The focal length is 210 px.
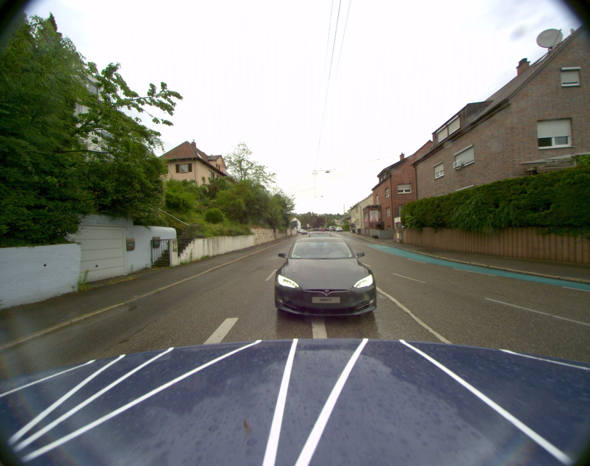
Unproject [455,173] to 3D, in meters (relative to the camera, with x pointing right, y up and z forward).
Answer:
(12.70, 4.88, 16.50)

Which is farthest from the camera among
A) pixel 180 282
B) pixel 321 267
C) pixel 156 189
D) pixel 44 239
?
pixel 156 189

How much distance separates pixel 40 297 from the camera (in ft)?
17.9

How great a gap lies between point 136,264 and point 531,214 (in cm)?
2100

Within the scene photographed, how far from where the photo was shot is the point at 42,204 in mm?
5491

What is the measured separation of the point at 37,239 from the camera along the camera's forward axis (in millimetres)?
5389

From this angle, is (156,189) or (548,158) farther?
(548,158)

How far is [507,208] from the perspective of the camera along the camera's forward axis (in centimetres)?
1019

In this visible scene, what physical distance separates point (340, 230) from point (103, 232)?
66042 millimetres

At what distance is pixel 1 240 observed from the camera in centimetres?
470

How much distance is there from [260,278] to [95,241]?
649 centimetres

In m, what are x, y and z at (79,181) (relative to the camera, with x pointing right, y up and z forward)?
(-7.29, 1.79, 6.96)

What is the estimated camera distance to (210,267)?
1129 cm

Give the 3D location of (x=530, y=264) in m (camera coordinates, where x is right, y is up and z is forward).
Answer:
(10.69, -1.33, 9.45)

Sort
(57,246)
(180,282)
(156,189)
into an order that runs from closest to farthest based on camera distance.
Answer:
(57,246)
(180,282)
(156,189)

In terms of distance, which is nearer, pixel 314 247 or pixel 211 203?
pixel 314 247

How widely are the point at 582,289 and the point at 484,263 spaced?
3.92m

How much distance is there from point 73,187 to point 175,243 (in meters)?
5.55

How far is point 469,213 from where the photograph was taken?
38.3 ft

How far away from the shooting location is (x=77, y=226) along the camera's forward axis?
6.37 metres

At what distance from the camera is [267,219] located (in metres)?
35.0

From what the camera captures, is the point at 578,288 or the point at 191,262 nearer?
the point at 578,288

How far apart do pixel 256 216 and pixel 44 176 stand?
83.0 feet
